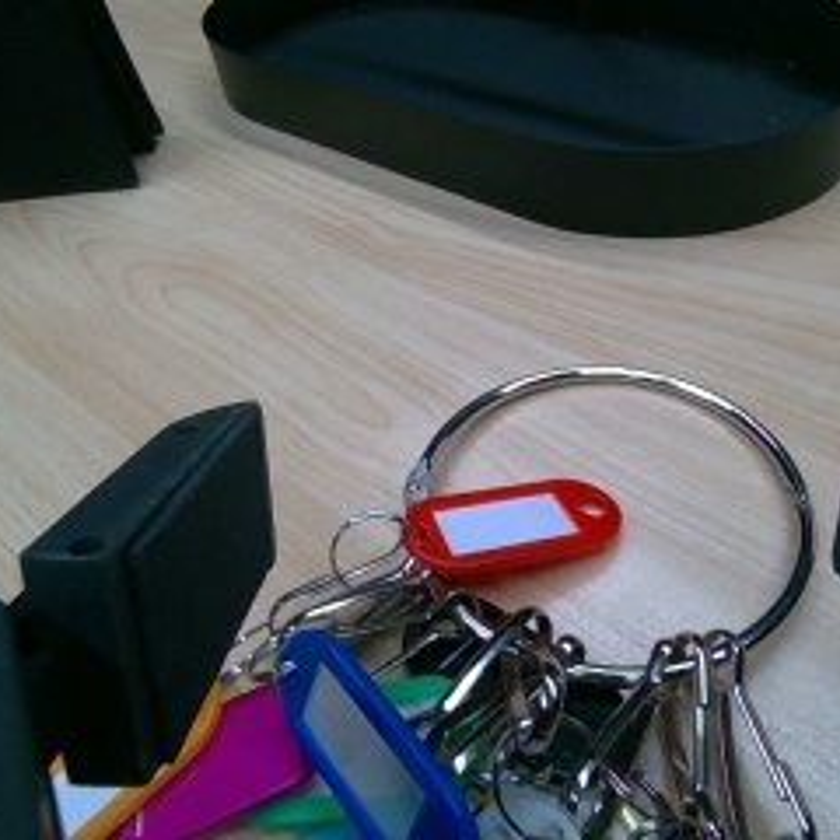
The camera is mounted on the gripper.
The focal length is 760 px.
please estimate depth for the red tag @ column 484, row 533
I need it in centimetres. It's roughly 15.2 cm from the lens.
